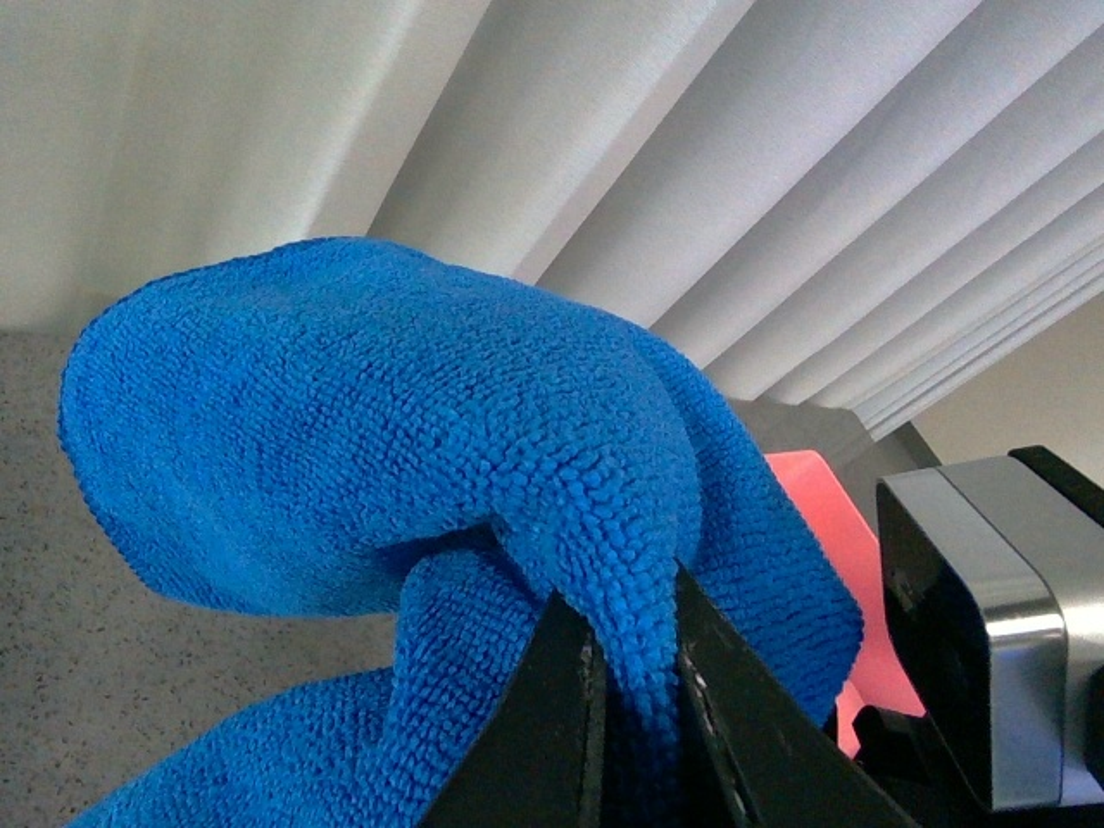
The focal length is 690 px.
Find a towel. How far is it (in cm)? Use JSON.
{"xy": [382, 433], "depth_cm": 9.8}
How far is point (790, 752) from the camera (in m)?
0.062
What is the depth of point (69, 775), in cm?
30.1
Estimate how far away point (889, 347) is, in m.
1.024
